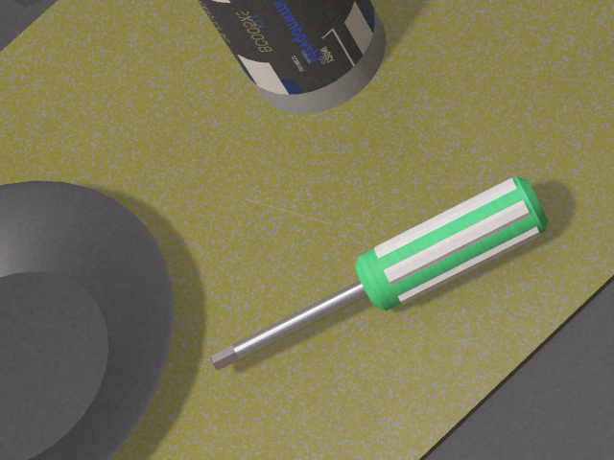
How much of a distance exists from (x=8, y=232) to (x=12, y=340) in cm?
4.9

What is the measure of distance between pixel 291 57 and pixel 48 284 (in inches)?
5.49

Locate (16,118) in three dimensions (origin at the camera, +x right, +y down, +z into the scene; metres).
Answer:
(-0.127, -0.049, 0.975)

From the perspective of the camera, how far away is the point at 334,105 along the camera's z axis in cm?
91.6

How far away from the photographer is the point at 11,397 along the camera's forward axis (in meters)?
0.894

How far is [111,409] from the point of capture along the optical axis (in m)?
0.865

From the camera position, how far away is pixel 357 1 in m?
0.894

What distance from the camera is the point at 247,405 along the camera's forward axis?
858 millimetres

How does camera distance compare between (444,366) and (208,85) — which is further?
(208,85)

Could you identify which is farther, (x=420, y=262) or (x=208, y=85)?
(x=208, y=85)

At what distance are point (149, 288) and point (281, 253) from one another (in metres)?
0.055

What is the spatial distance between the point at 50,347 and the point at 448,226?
0.176 metres

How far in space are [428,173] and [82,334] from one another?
0.154 m

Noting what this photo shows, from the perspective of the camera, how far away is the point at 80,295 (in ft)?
2.980

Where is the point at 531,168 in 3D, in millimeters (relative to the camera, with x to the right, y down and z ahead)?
(88, -24, 868)

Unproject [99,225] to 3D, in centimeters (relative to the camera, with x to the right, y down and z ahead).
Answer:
(-8.5, -0.2, 90.9)

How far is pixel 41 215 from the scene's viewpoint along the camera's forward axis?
92.3cm

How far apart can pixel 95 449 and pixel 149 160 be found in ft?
0.467

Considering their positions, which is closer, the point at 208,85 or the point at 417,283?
the point at 417,283

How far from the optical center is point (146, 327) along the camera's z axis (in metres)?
0.876

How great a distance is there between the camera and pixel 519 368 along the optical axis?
82.7 cm
